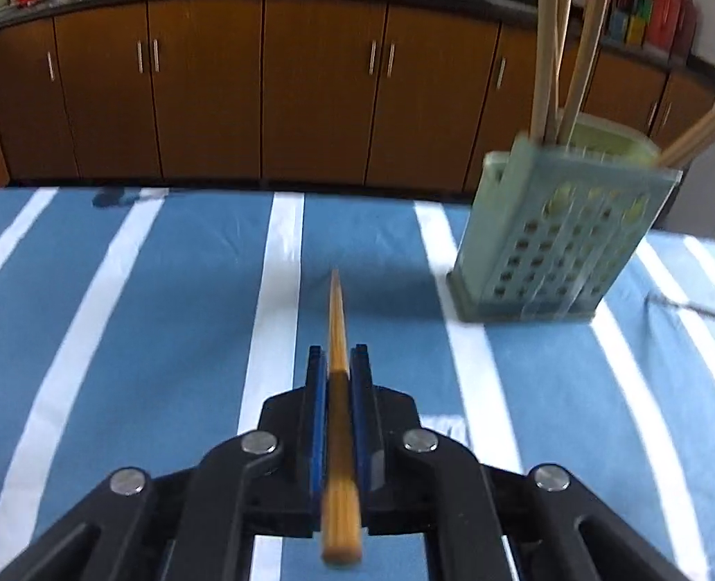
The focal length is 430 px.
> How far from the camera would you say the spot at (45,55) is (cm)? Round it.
99cm, roughly.
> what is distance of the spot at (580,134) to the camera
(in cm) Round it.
The depth is 25cm.
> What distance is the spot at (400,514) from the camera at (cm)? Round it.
Estimated at 7cm.
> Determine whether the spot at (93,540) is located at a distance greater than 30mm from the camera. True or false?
true
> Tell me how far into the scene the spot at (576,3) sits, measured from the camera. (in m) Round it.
1.44m or so.
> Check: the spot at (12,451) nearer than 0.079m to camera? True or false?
false
